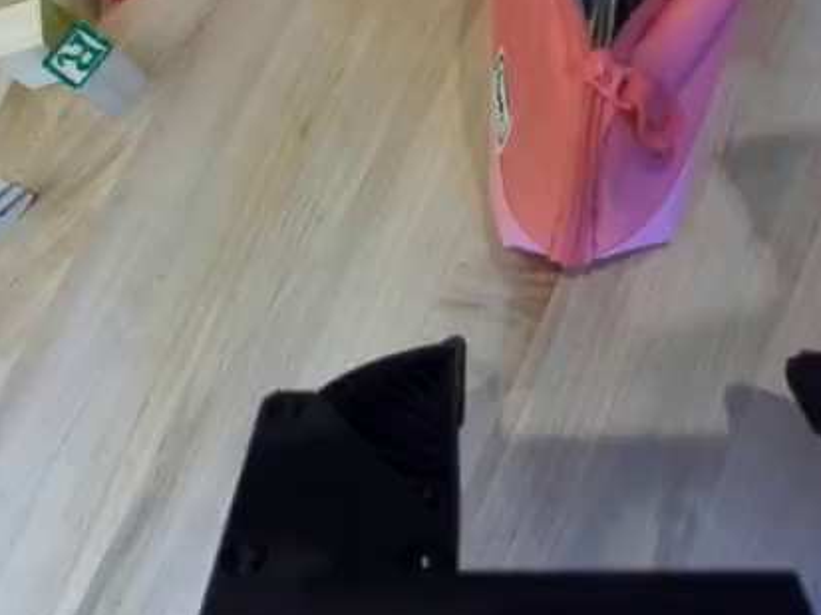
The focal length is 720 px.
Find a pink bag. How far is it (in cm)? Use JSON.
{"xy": [601, 108], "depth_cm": 24.3}
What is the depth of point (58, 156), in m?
0.383
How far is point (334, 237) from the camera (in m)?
0.343
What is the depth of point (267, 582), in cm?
12.6
